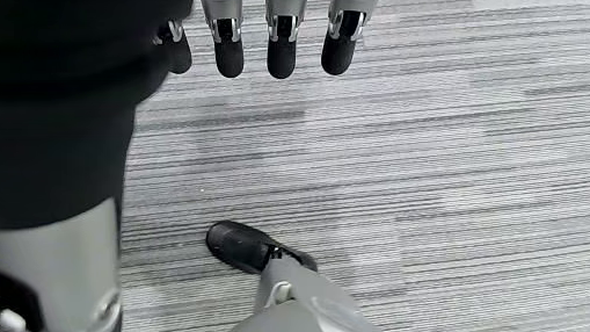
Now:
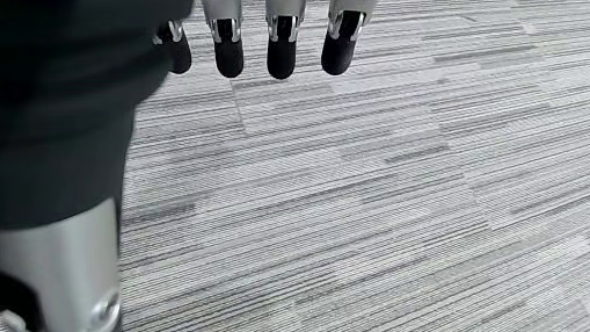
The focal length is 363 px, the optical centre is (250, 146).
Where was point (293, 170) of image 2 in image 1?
[413, 90]
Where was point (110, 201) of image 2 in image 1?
on the gripper
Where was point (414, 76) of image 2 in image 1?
out of view
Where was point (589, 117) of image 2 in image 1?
out of view
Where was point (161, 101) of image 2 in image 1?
hidden
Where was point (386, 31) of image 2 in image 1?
out of view
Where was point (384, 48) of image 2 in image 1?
out of view
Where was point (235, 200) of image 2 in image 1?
[347, 113]
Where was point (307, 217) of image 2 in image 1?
[421, 140]
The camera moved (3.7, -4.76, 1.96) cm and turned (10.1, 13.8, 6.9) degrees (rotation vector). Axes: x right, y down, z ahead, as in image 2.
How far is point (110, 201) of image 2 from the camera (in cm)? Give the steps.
Match in image 1: it moves with the camera, so can't triangulate
Depth by eye ≈ 8.2 cm
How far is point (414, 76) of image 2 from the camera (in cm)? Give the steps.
Match in image 1: out of view, so can't triangulate
Depth by eye ≈ 84.2 cm
